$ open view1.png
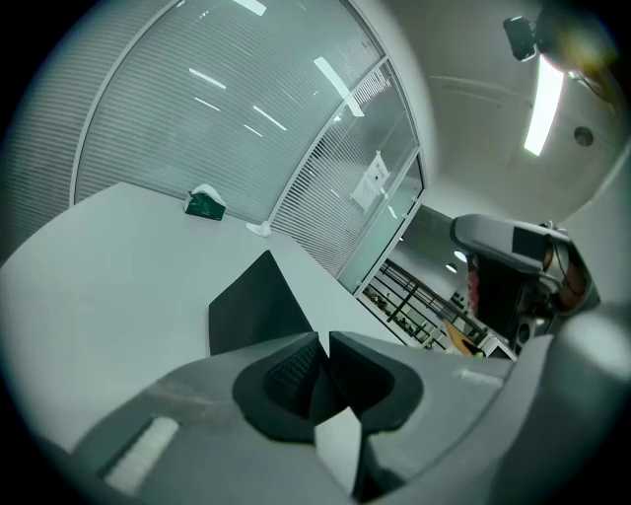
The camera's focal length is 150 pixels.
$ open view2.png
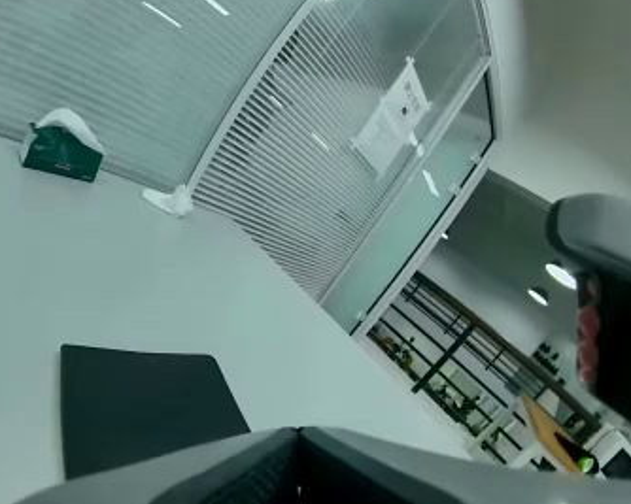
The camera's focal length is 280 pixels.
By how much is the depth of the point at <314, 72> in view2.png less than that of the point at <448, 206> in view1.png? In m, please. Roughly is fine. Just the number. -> 0.8
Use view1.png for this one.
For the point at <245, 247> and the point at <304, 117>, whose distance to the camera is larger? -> point at <304, 117>
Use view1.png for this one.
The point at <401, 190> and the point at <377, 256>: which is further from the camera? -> point at <377, 256>
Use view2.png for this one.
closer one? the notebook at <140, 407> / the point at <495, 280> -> notebook at <140, 407>
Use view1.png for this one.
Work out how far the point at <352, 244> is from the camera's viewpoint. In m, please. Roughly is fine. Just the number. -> 1.5
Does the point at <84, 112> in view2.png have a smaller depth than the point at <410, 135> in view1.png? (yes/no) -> yes
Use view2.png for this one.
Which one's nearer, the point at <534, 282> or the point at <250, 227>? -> point at <250, 227>
